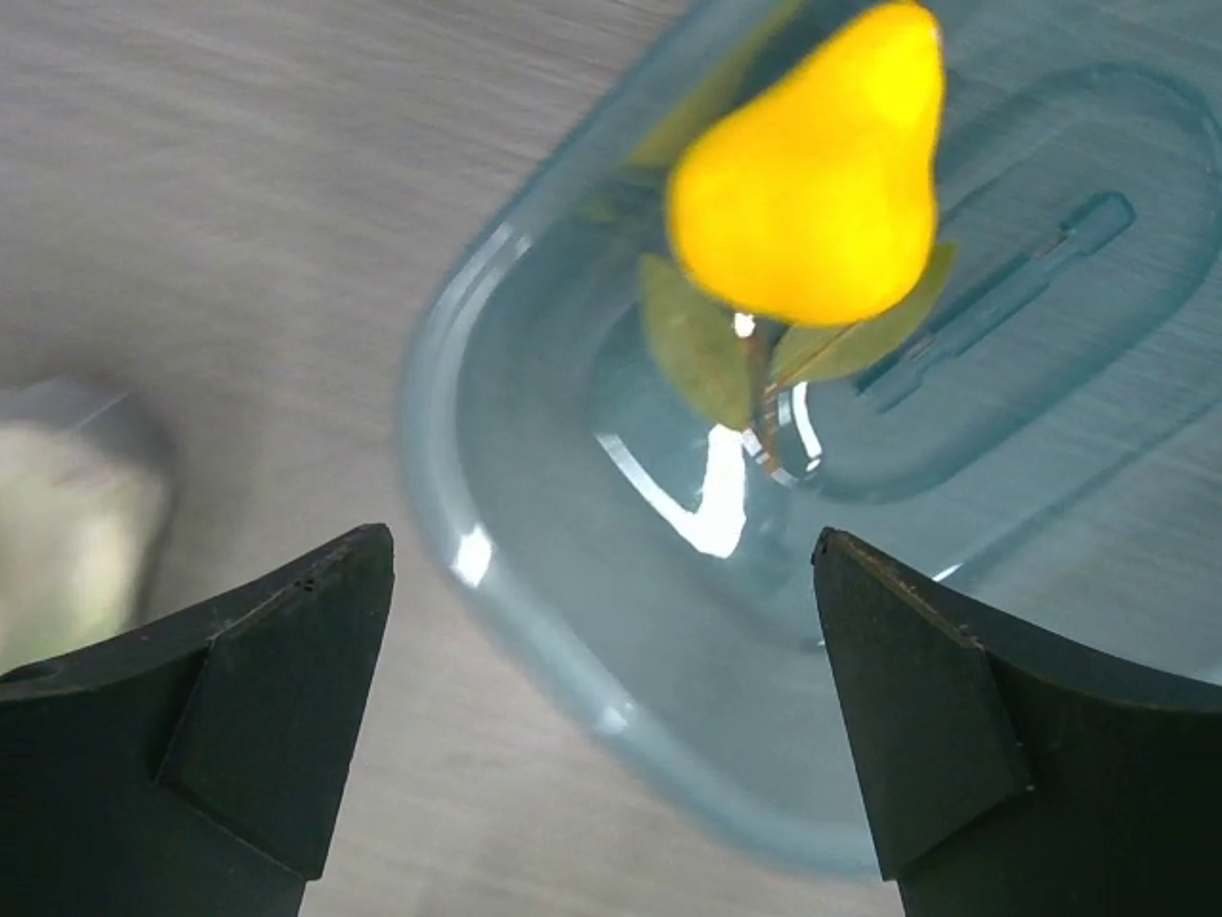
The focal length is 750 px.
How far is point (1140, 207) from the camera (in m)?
0.260
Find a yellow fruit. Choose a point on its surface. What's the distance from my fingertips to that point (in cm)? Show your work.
Where the fingertips would meet: at (599, 548), depth ≈ 14.9 cm
Yellow fruit: at (799, 205), depth ≈ 20.7 cm
Forward = object depth − fingertip depth = 20.7 − 14.9 = 5.8 cm
Right of the fingertips ≈ 5.4 cm
Down from the fingertips ≈ -8.8 cm
Total distance = √(forward² + right² + down²) = √(5.8² + 5.4² + (-8.8)²) = 11.8 cm
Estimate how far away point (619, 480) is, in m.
0.302
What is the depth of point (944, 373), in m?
0.281
